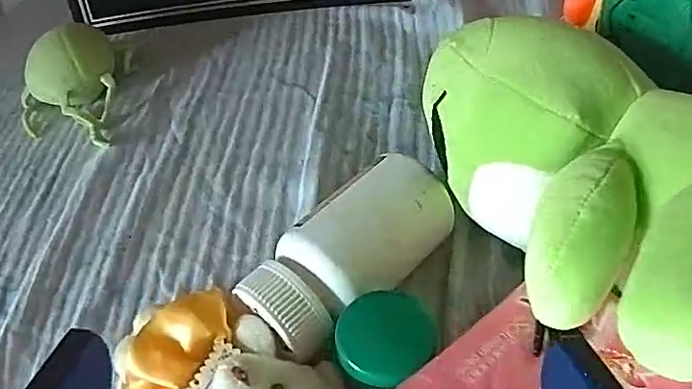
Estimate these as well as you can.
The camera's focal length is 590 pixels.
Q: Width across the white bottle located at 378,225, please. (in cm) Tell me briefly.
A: 4.6 centimetres
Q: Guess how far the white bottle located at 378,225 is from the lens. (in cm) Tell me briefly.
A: Close to 25.6 centimetres.
